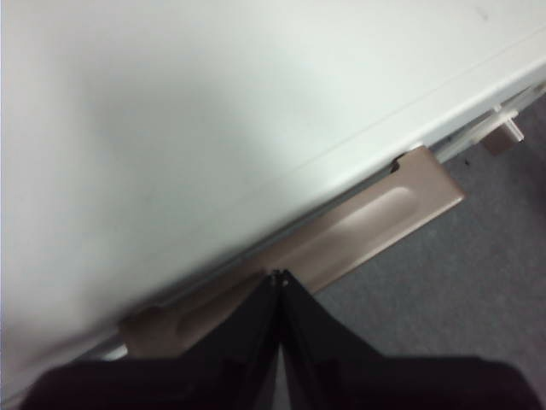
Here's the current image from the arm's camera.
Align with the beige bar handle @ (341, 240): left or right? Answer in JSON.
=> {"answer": "right"}
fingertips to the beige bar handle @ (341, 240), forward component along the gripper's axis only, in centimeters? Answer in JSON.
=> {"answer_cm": 2.5}
